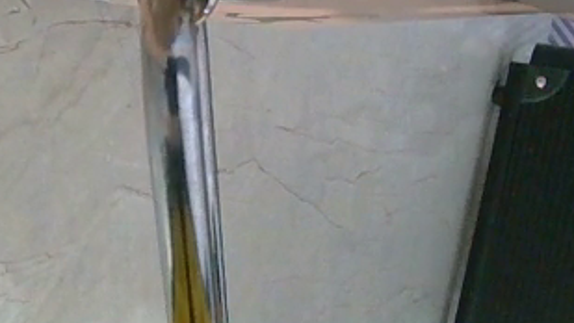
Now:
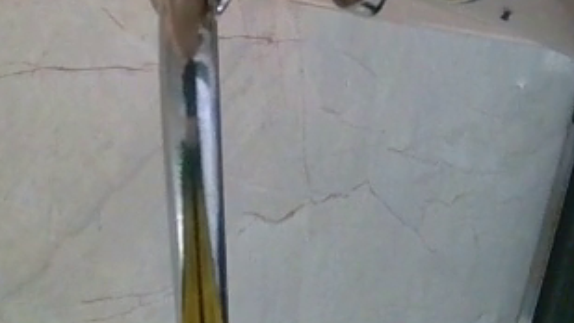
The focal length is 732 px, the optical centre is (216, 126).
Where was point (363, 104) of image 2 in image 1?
[242, 85]
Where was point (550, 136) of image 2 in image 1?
[467, 116]
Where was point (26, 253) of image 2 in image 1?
out of view
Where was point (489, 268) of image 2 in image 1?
[408, 244]
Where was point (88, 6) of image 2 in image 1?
out of view
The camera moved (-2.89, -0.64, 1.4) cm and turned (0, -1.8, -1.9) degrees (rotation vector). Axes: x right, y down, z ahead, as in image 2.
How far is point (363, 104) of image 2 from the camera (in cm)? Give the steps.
In image 1: (242, 85)
Lens distortion: small
Without the rotation = (242, 85) rotated by (0, 1.8, 1.9) degrees = (266, 86)
Shift in x = 266 − 363 = -97 px
Pixels from centre = 266 − 216 = 50 px
Depth = (focal length × move right − pixels from centre × move ahead) ÷ shift = (732 × (-2.89) − 50 × 1.4) ÷ (-97) = (-2115.48 − 70) ÷ (-97) = -2185.48 ÷ (-97) = 22.5 cm
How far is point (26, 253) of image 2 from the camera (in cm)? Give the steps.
In image 1: out of view, so can't triangulate
Depth ≈ 13.2 cm
